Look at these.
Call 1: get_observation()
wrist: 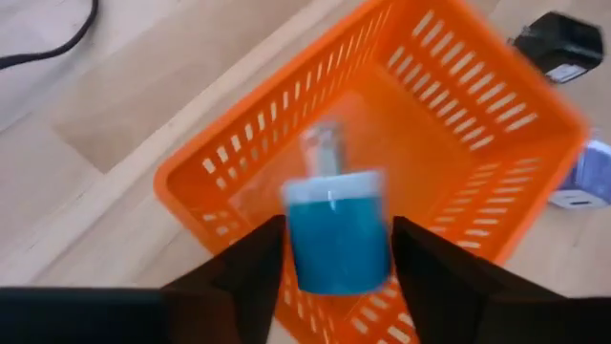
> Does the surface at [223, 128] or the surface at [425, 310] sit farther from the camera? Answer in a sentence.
Comparing the surface at [425, 310] and the surface at [223, 128], the more distant object is the surface at [223, 128].
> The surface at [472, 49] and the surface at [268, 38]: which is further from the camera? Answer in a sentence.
Checking the surface at [472, 49] against the surface at [268, 38], the farther from the camera turns out to be the surface at [268, 38].
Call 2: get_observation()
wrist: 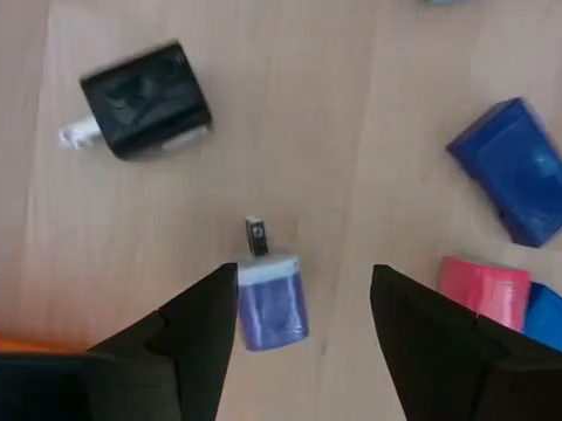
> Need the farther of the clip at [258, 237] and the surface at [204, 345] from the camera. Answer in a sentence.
Of the clip at [258, 237] and the surface at [204, 345], the one sitting further away is the clip at [258, 237].
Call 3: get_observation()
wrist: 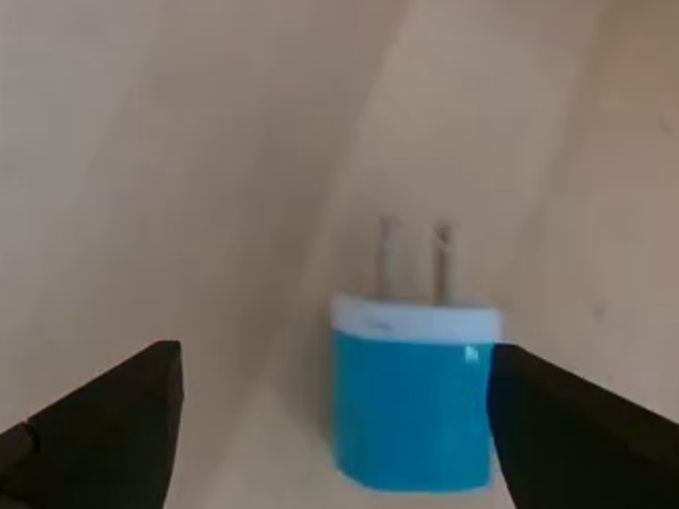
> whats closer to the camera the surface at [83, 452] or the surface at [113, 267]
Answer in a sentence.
Of the surface at [83, 452] and the surface at [113, 267], the lower depth value goes to the surface at [83, 452].
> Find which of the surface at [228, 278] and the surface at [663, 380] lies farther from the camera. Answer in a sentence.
In terms of distance to the camera, between the surface at [228, 278] and the surface at [663, 380] the larger belongs to the surface at [663, 380].
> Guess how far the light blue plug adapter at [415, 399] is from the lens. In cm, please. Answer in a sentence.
The estimated depth of the light blue plug adapter at [415, 399] from the camera is 12.2 cm.
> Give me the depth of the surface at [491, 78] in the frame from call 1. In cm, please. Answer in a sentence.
The depth of the surface at [491, 78] in the frame from call 1 is 15.7 cm.
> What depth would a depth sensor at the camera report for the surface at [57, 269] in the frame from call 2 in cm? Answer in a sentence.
Looking through the camera, the surface at [57, 269] in the frame from call 2 is about 16.3 cm away.
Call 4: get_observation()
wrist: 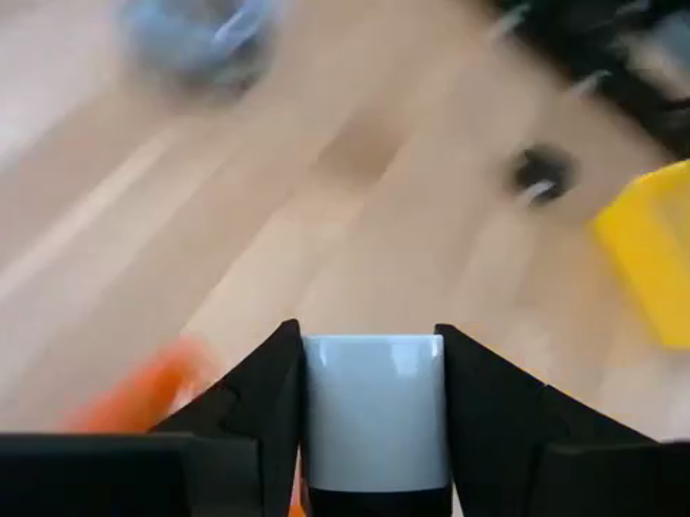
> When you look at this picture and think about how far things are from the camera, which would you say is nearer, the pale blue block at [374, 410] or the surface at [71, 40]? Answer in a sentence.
Depth-wise, of the pale blue block at [374, 410] and the surface at [71, 40], the nearer is the pale blue block at [374, 410].
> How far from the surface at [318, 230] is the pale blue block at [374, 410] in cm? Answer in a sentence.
The straight-line distance between the pale blue block at [374, 410] and the surface at [318, 230] is 24.9 cm.
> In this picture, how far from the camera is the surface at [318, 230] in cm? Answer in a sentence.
Relative to the camera, the surface at [318, 230] sits at a depth of 33.0 cm.
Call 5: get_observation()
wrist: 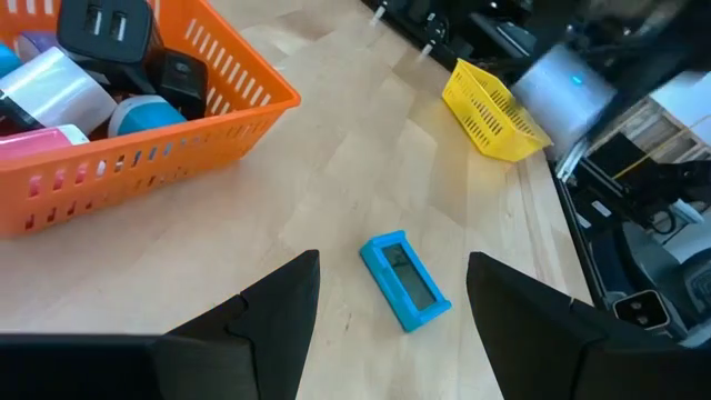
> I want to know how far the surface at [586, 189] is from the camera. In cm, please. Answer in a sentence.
From the look of it, the surface at [586, 189] is 73.7 cm from the camera.
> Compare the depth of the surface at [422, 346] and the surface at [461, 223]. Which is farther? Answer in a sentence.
Checking the surface at [422, 346] against the surface at [461, 223], the farther from the camera turns out to be the surface at [461, 223].
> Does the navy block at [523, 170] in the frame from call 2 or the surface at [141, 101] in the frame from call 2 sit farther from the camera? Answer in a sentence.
Depth comparison of the navy block at [523, 170] in the frame from call 2 and the surface at [141, 101] in the frame from call 2: the farther is the navy block at [523, 170] in the frame from call 2.
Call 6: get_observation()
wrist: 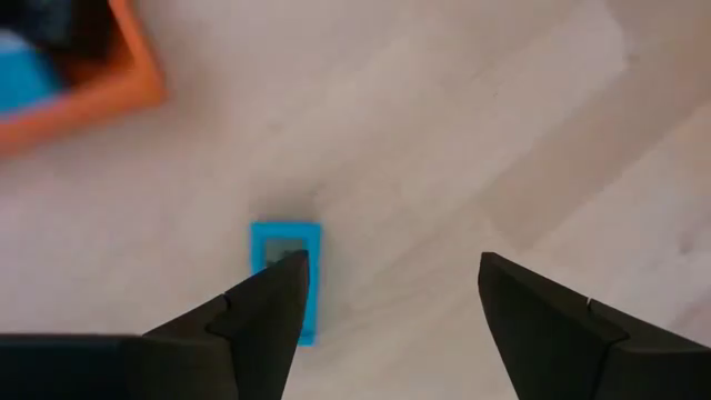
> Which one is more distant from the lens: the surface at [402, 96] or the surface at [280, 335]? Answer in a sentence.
Between the surface at [280, 335] and the surface at [402, 96], the one that lies farther from the camera is the surface at [402, 96].
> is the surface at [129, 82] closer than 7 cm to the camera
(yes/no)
no
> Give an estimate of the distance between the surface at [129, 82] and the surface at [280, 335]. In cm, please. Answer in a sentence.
The estimated distance from the surface at [280, 335] to the surface at [129, 82] is 10.8 cm.
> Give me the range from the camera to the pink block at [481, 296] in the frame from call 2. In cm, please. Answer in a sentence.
The scene depth at the pink block at [481, 296] in the frame from call 2 is 16.4 cm.
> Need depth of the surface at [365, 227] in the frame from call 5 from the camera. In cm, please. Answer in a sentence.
The estimated depth of the surface at [365, 227] in the frame from call 5 from the camera is 26.5 cm.
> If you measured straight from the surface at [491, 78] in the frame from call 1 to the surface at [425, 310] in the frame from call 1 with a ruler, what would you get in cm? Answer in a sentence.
Between the surface at [491, 78] in the frame from call 1 and the surface at [425, 310] in the frame from call 1, the distance is 13.1 cm.
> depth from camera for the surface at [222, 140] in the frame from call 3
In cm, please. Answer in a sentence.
The z-distance from the camera to the surface at [222, 140] in the frame from call 3 is 14.2 cm.
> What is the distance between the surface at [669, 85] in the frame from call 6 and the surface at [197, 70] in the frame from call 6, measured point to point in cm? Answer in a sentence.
Taking depth into account, the surface at [669, 85] in the frame from call 6 and the surface at [197, 70] in the frame from call 6 are 27.1 cm apart.
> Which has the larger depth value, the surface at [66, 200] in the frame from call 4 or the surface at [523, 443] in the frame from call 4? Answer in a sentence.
Seen from the camera, of the surface at [66, 200] in the frame from call 4 and the surface at [523, 443] in the frame from call 4 the further one is the surface at [66, 200] in the frame from call 4.
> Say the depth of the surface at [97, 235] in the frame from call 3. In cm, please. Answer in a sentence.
From where the picture was taken, the surface at [97, 235] in the frame from call 3 is about 13.3 cm away.
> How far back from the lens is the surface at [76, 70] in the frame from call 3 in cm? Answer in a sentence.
Seen from the camera, the surface at [76, 70] in the frame from call 3 lies at a depth of 13.2 cm.
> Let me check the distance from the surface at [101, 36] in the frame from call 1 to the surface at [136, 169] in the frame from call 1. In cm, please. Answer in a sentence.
Measured point to point, the surface at [101, 36] in the frame from call 1 and the surface at [136, 169] in the frame from call 1 are 7.8 cm apart.
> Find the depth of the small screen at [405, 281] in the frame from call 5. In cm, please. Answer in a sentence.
From the lens, the small screen at [405, 281] in the frame from call 5 is about 23.6 cm away.
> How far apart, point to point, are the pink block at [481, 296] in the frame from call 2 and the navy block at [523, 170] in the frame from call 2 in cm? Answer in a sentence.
The Euclidean distance from the pink block at [481, 296] in the frame from call 2 to the navy block at [523, 170] in the frame from call 2 measures 6.1 cm.
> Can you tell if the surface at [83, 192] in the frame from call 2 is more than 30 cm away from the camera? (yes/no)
no
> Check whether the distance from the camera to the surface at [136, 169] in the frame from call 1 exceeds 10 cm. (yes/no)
yes
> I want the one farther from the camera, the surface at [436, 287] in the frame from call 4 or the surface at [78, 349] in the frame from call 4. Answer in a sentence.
Between the surface at [436, 287] in the frame from call 4 and the surface at [78, 349] in the frame from call 4, the object deeper in the scene is the surface at [436, 287] in the frame from call 4.
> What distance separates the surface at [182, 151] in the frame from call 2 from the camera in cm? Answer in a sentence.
In camera coordinates, the surface at [182, 151] in the frame from call 2 has a depth of 16.9 cm.
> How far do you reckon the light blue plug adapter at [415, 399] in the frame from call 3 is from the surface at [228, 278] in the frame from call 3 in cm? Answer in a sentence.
The 3D distance between the light blue plug adapter at [415, 399] in the frame from call 3 and the surface at [228, 278] in the frame from call 3 comes to 4.7 cm.
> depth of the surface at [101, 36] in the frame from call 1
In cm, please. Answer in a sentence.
Looking through the camera, the surface at [101, 36] in the frame from call 1 is about 16.7 cm away.
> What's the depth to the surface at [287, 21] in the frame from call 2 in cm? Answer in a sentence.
The distance from the camera to the surface at [287, 21] in the frame from call 2 is 17.3 cm.
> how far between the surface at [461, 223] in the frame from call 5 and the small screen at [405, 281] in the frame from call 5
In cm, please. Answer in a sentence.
Measured in 3D, the distance from the surface at [461, 223] in the frame from call 5 to the small screen at [405, 281] in the frame from call 5 is 13.5 cm.
